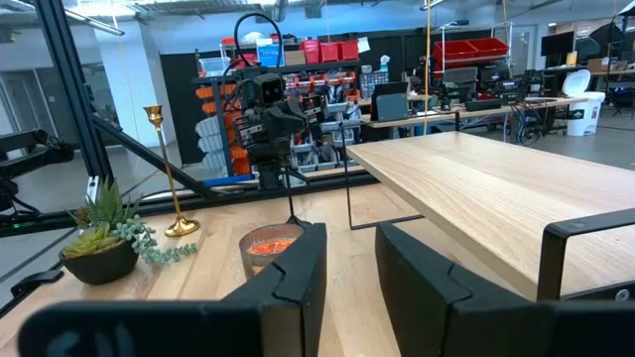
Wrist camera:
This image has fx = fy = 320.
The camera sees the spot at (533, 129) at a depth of 3400 mm.
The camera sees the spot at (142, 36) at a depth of 4275 mm.
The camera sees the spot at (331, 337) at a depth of 332 mm.
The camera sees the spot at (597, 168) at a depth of 304 mm.
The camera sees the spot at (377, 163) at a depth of 410 mm.
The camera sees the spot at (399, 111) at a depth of 2420 mm.
